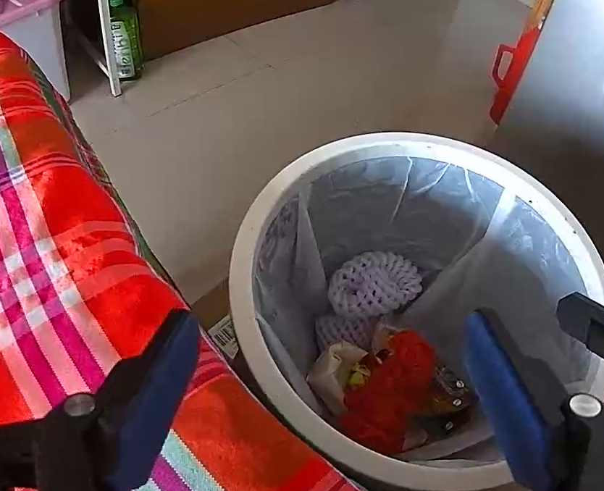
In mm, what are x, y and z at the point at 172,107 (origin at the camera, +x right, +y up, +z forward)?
(-323, 331, 1024)

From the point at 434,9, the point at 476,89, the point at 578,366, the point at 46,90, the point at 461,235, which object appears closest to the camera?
the point at 578,366

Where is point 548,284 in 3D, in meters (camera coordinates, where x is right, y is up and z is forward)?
(0.178, -0.032, 0.289)

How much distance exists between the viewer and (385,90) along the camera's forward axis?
116.9 cm

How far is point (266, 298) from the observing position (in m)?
0.272

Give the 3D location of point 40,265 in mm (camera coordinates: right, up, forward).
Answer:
(-111, -11, 166)

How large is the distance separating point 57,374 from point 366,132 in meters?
0.997

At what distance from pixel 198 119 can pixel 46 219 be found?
88.9 centimetres

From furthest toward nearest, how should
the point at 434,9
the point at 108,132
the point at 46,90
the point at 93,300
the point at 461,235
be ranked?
the point at 434,9 → the point at 108,132 → the point at 461,235 → the point at 46,90 → the point at 93,300

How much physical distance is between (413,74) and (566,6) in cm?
78.6

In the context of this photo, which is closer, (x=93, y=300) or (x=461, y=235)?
(x=93, y=300)

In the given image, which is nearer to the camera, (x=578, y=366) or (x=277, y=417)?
(x=277, y=417)

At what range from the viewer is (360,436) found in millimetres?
294

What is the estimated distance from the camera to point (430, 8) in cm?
158.3

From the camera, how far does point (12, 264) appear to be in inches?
6.42

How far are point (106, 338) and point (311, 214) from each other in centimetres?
18.5

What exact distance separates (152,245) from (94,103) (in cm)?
47.6

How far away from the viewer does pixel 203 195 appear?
882 millimetres

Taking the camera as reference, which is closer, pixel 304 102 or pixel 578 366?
pixel 578 366

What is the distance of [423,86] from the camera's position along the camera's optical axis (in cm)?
120.9

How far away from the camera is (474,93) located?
1.224 m

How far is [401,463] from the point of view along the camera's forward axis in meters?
0.178

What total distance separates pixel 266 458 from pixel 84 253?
110 mm
